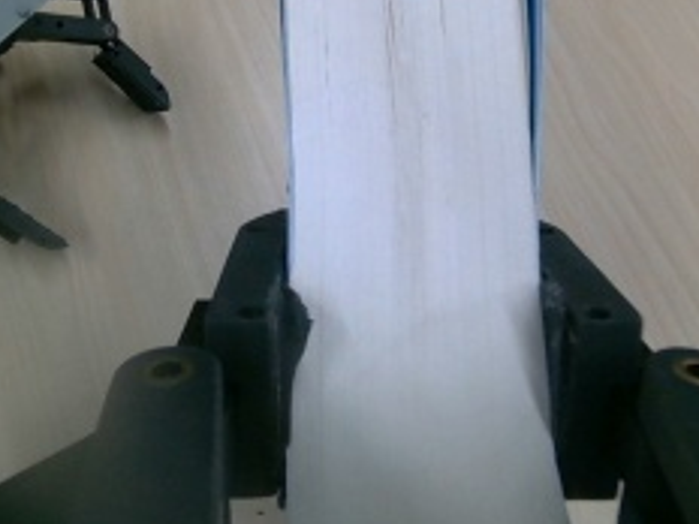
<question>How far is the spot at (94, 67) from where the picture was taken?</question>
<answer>About 350 mm</answer>
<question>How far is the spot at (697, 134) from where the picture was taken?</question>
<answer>About 362 mm</answer>
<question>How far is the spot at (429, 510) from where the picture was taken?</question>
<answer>About 82 mm</answer>
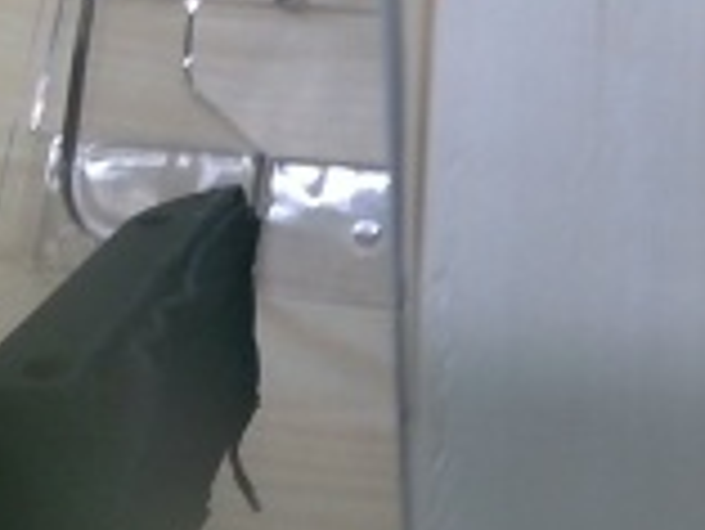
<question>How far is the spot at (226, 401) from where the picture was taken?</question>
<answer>About 96 mm</answer>
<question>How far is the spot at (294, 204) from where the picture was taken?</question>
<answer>About 332 mm</answer>
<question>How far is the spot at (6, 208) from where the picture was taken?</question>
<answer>About 355 mm</answer>
